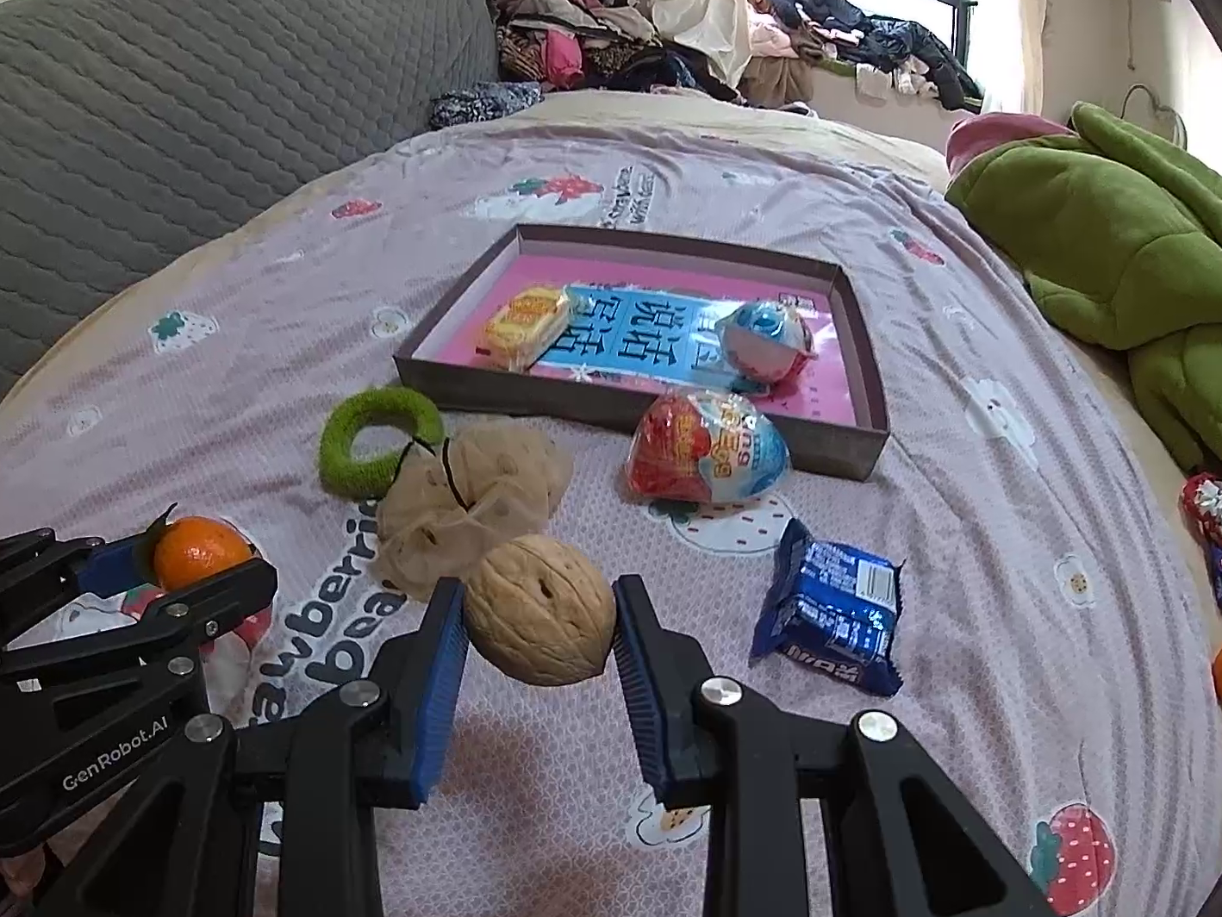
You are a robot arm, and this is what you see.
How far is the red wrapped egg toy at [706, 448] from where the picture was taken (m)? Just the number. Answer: 0.226
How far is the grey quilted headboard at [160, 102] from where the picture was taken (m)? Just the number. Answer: 0.512
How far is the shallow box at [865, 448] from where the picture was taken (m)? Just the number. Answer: 0.251
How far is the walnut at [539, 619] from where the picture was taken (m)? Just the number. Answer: 0.099
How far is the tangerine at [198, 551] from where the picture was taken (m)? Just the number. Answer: 0.150
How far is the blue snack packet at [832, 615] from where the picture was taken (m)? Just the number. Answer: 0.180
